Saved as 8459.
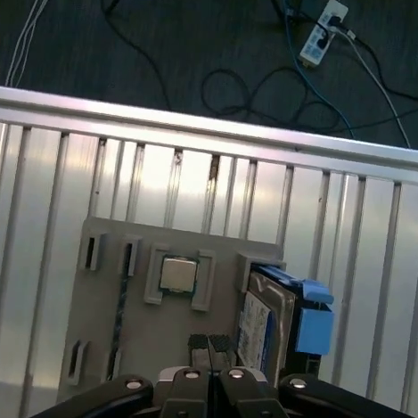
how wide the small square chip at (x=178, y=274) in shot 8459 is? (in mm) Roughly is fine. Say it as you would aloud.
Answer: Thirty-two millimetres
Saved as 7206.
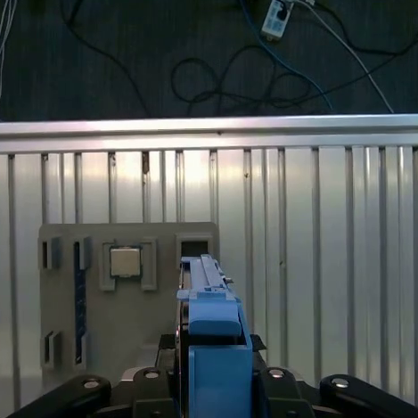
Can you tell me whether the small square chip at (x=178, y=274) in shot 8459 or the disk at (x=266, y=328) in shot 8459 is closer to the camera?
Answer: The disk
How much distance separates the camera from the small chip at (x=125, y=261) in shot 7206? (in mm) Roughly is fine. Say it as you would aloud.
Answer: Three hundred ninety-five millimetres
